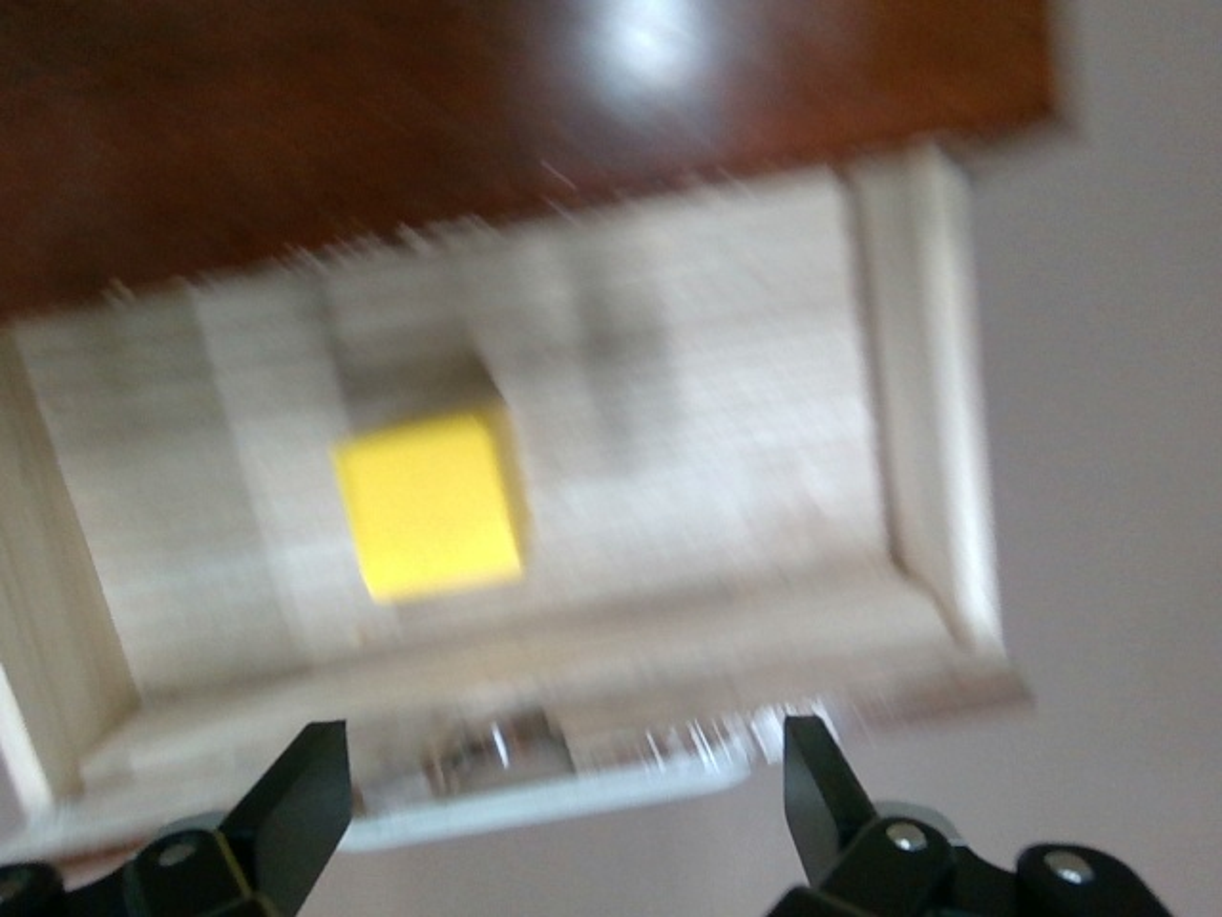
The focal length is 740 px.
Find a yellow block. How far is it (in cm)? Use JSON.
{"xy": [430, 488], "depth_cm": 26.4}
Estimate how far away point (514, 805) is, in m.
0.26
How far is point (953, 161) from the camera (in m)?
0.22
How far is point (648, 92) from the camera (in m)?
0.18
